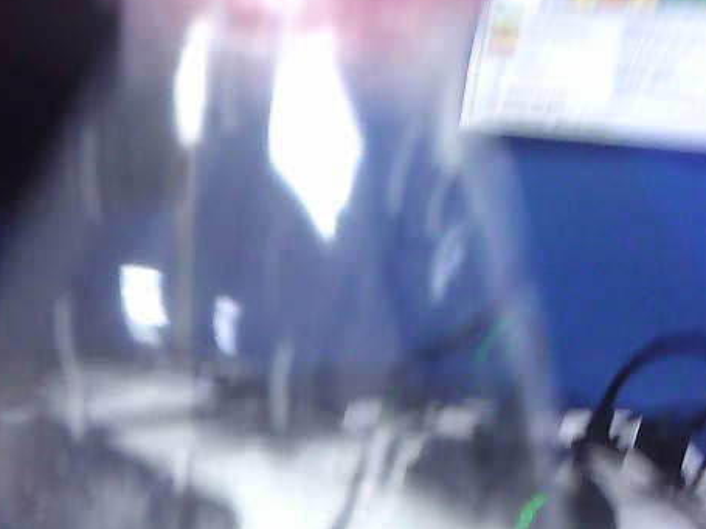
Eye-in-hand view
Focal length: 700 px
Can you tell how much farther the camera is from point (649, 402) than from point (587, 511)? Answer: 20.7 centimeters
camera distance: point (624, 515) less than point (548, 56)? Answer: yes
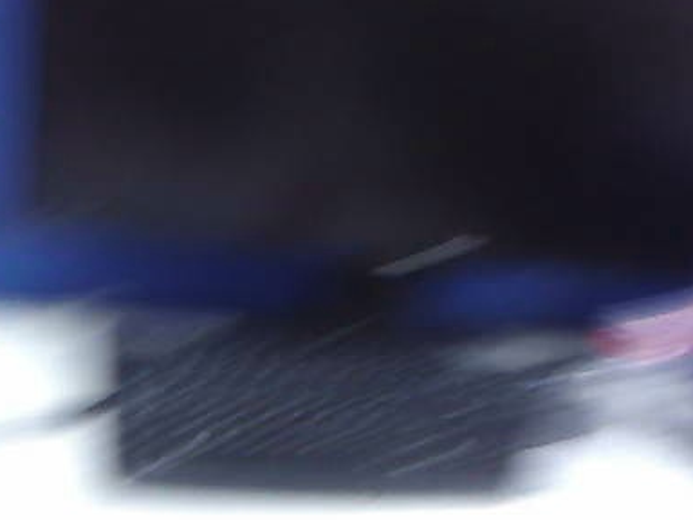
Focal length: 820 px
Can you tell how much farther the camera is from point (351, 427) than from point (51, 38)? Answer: 12.1 centimeters
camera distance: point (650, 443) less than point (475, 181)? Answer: no
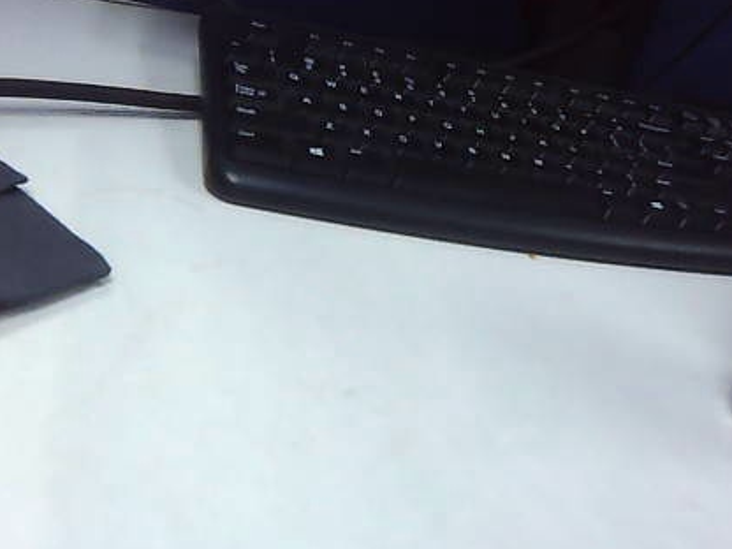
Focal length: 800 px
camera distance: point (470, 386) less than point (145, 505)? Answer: no
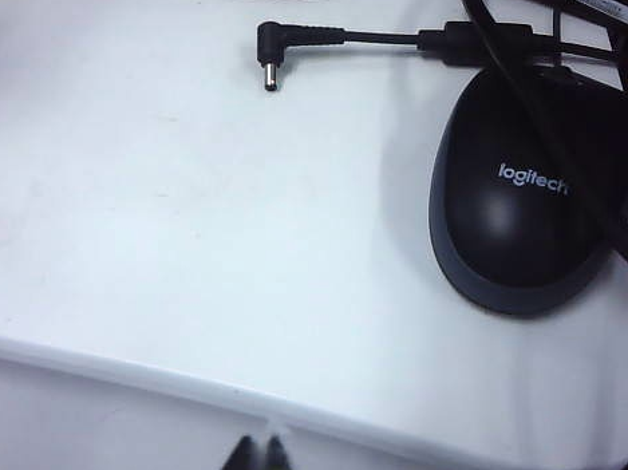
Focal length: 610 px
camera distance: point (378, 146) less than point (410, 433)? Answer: no
